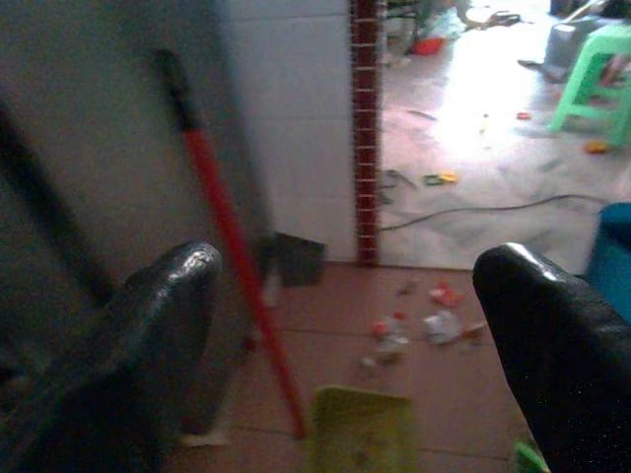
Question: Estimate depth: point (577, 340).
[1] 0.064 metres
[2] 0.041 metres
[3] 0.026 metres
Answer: [1]

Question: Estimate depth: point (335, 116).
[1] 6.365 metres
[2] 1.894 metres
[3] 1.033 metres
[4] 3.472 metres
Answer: [3]

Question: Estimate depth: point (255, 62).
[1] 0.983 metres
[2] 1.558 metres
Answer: [1]

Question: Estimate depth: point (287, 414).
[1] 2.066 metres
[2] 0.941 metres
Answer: [2]

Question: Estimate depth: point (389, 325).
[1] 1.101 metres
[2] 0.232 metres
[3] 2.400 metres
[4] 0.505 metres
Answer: [1]

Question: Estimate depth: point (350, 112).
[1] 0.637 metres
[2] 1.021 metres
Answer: [2]

